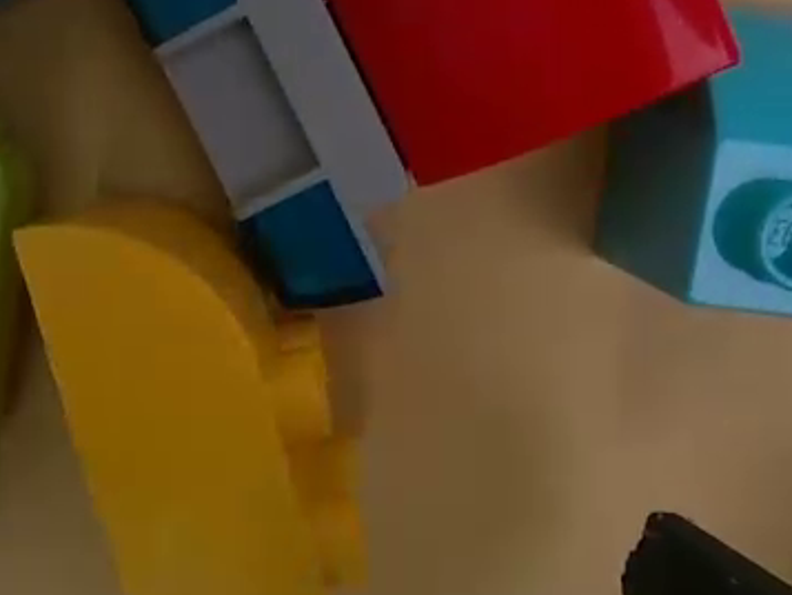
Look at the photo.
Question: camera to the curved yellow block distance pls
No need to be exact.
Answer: approx. 8 cm

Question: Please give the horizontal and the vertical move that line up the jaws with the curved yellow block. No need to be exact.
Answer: 1 cm to the left, then 2 cm up

